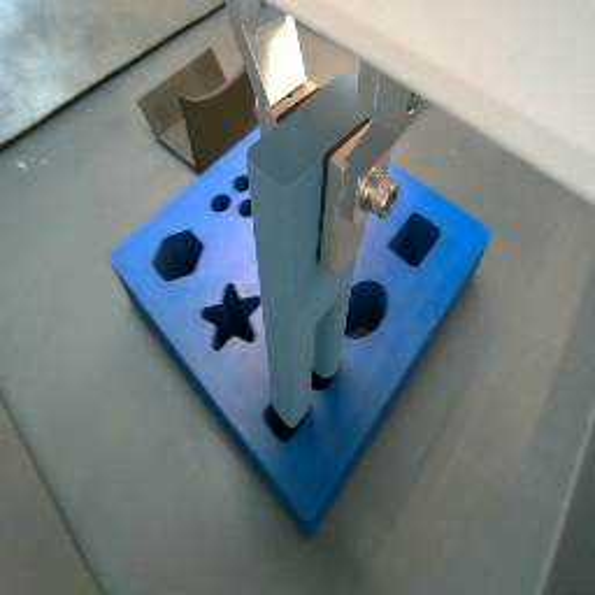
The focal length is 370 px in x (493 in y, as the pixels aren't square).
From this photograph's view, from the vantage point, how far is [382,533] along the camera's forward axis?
0.245m

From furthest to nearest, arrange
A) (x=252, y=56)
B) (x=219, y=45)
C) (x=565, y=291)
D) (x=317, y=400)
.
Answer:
(x=219, y=45) > (x=565, y=291) > (x=317, y=400) > (x=252, y=56)

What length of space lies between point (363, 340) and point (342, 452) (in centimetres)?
6.3

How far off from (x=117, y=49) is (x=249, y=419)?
0.496 metres

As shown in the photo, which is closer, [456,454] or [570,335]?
[456,454]

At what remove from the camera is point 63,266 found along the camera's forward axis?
0.368 m

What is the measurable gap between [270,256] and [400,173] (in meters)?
0.234

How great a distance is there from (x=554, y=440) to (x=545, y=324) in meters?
0.081

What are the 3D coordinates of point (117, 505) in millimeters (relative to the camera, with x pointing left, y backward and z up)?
(125, -261, -112)

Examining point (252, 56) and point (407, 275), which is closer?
point (252, 56)

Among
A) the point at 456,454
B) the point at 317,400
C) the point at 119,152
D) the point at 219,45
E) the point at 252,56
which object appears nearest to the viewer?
the point at 252,56

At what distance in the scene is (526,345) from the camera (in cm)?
30.5

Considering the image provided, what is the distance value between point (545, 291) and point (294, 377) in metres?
0.272

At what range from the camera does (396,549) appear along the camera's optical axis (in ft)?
0.789

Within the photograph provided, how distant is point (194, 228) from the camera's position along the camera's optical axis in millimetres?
313

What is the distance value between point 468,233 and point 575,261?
13.4 centimetres

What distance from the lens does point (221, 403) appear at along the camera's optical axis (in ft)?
0.789

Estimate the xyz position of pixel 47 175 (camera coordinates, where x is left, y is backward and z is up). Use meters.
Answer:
(0.294, -0.436, 0.113)

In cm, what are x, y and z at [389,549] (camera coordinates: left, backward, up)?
(-6.6, -24.1, -12.5)

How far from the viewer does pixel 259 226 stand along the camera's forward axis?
135 mm

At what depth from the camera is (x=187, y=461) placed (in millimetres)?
273

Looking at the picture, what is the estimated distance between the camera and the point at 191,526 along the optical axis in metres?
0.253

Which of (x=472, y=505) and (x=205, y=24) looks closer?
(x=472, y=505)
